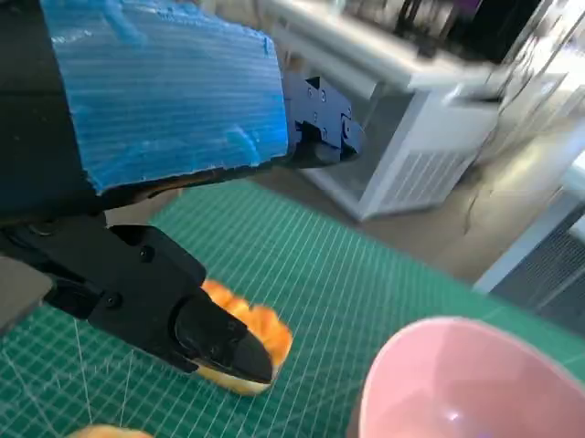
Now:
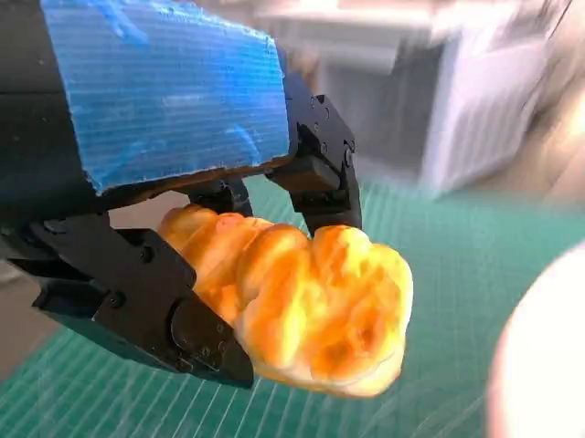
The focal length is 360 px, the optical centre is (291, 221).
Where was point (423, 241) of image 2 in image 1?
[345, 273]
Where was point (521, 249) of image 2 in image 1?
[408, 297]
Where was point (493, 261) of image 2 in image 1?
[387, 301]
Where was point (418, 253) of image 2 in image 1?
[339, 282]
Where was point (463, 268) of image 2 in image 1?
[366, 302]
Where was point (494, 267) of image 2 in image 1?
[387, 306]
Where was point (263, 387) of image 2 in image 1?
hidden
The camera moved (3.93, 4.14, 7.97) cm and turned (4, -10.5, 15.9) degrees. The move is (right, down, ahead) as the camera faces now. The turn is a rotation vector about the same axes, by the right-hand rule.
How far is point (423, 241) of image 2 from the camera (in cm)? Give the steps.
Match in image 1: (345, 273)
Lens distortion: small
With the camera's turn undone = (345, 273) rotated by (-4, 10.5, -15.9) degrees = (432, 275)
Parallax in y = 275 - 241 = 34 px
Pixels from centre = 275 - 221 = 54 px
Depth = (focal length * move down - pixels from centre * move ahead) / parallax = (360 * 4.14 - 54 * 7.97) / 34 = (1490.4 - 430.38) / 34 = 1060.02 / 34 = 31.2 cm
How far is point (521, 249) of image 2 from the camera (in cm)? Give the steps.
Match in image 1: (408, 297)
Lens distortion: small
With the camera's turn undone = (408, 297) rotated by (-4, 10.5, -15.9) degrees = (511, 283)
Parallax in y = 283 - 249 = 34 px
Pixels from centre = 283 - 221 = 62 px
Depth = (focal length * move down - pixels from centre * move ahead) / parallax = (360 * 4.14 - 62 * 7.97) / 34 = (1490.4 - 494.14) / 34 = 996.26 / 34 = 29.3 cm
